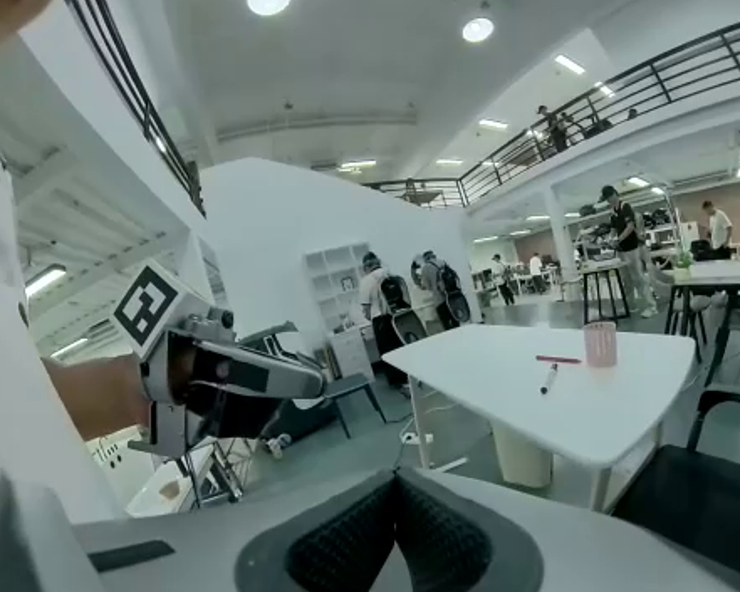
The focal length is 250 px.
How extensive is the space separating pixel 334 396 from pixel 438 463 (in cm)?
101.8

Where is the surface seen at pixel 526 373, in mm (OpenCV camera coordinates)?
(435, 204, 605)

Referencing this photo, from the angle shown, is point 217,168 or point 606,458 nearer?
point 606,458

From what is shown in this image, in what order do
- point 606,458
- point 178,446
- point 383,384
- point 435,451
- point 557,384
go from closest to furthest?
point 178,446 < point 606,458 < point 557,384 < point 435,451 < point 383,384

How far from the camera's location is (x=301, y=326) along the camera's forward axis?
3399 mm

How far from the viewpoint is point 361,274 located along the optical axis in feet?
12.49

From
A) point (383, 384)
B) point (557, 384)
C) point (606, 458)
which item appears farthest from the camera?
point (383, 384)

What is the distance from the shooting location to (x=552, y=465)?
928 mm

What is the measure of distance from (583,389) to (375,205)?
161.88 inches

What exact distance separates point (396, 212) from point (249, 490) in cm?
424.5

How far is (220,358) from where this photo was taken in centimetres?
18.4

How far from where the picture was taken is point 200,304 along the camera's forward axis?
21.0 cm

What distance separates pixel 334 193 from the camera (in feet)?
12.89

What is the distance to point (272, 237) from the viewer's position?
3.54 metres

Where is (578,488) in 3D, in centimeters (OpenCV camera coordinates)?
(95.8, 85.9, 72.7)

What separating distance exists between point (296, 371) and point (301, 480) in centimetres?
187.6

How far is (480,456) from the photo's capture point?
121.5cm

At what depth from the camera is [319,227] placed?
12.324 ft

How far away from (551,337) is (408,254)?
3.54 meters

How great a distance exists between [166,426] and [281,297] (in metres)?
3.41

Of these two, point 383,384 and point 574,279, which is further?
point 574,279

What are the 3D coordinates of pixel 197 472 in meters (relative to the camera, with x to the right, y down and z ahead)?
(-0.988, 0.913, 1.060)

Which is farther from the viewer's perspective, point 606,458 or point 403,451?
point 403,451
